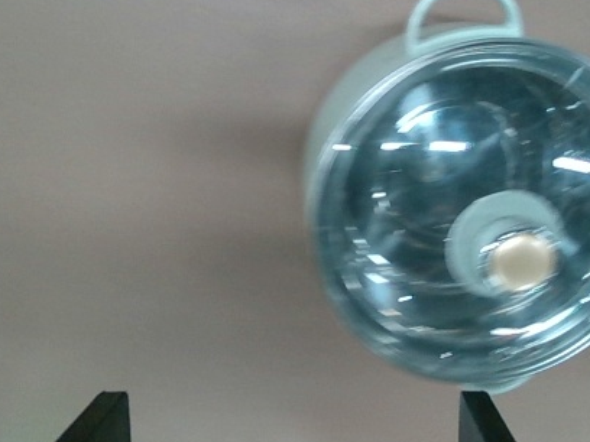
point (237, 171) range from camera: 498 millimetres
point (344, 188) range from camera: 383 millimetres
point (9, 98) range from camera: 474 millimetres
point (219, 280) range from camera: 538 millimetres
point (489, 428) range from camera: 127 millimetres
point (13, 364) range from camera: 571 millimetres
